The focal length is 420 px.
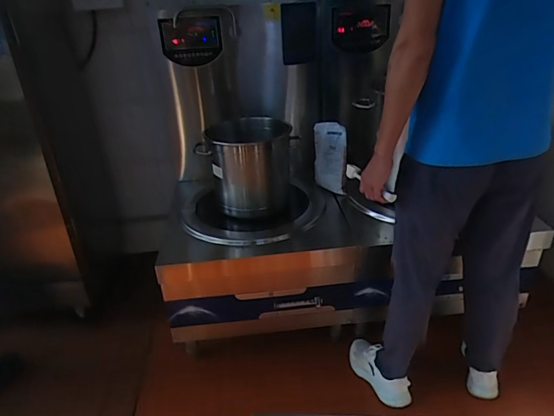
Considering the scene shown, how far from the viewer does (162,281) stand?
1325mm

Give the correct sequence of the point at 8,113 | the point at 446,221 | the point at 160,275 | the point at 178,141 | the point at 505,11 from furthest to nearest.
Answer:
the point at 178,141 → the point at 8,113 → the point at 160,275 → the point at 446,221 → the point at 505,11

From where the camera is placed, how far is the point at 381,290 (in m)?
1.424

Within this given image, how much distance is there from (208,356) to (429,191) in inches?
36.95

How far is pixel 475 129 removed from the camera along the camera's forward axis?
1001 millimetres

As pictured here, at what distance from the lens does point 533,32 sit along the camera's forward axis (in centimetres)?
94.3

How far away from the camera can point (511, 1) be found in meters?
0.895

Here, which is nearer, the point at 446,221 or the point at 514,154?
the point at 514,154

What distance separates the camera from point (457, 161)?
1.016 metres

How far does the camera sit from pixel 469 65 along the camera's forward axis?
36.68 inches

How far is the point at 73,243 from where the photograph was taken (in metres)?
1.645

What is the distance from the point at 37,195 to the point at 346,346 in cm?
158.8

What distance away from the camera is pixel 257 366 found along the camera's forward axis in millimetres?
1470

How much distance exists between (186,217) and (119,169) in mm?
713

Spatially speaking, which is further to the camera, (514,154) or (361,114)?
(361,114)

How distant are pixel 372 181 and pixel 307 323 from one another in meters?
0.642

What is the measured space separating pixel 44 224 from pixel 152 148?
0.659 m

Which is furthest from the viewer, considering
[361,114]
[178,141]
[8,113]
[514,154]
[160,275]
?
[178,141]

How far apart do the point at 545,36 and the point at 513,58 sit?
0.088 meters

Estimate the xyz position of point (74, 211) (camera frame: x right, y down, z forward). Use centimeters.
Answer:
(-100.5, 1.8, 209.2)

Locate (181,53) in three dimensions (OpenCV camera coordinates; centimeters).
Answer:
(-40.4, -65.4, 177.7)

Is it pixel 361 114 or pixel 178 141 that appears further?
pixel 178 141

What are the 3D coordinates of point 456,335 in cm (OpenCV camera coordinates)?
(62.9, 44.7, 147.5)
